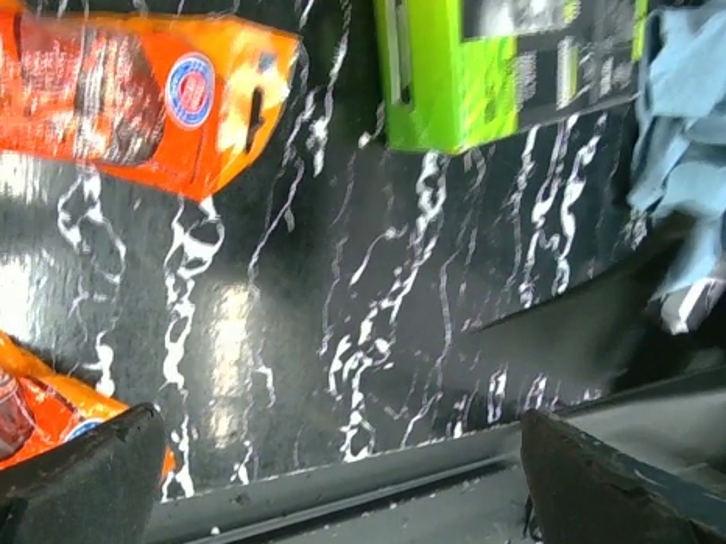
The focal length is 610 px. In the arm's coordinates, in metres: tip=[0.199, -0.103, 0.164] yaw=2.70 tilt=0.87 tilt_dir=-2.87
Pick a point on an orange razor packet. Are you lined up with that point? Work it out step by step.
Orange razor packet: at (159, 100)
Going straight down, the gripper lands at: (106, 291)
Gap right in the image ≈ 0.017 m
Gap up in the image ≈ 0.077 m
Image right, in the arm's axes = (cos(yaw), sin(yaw)) = (cos(2.70), sin(2.70)) = (-0.904, 0.427)
Image up, in the arm's axes = (-sin(yaw), cos(yaw)) = (-0.427, -0.904)
Move = gap right * image right + gap up * image up = 0.017 * (-0.904, 0.427) + 0.077 * (-0.427, -0.904) = (-0.048, -0.062) m
Target = tip + move = (0.199, -0.103) + (-0.048, -0.062) = (0.151, -0.165) m
Length of the move = sqrt((-0.048)^2 + (-0.062)^2) = 0.078 m
Lined up (within 0.02 m)? 0.078 >= 0.02, so no
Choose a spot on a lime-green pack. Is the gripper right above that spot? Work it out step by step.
Lime-green pack: at (496, 47)
Going straight down, the gripper lands at: (106, 291)
Gap right in the image ≈ 0.183 m
Gap up in the image ≈ 0.106 m
Image right, in the arm's axes = (cos(yaw), sin(yaw)) = (cos(2.70), sin(2.70)) = (-0.904, 0.427)
Image up, in the arm's axes = (-sin(yaw), cos(yaw)) = (-0.427, -0.904)
Move = gap right * image right + gap up * image up = 0.183 * (-0.904, 0.427) + 0.106 * (-0.427, -0.904) = (-0.211, -0.018) m
Target = tip + move = (0.199, -0.103) + (-0.211, -0.018) = (-0.012, -0.121) m
Length of the move = sqrt((-0.211)^2 + (-0.018)^2) = 0.212 m
Lined up (within 0.02 m)? 0.212 >= 0.02, so no
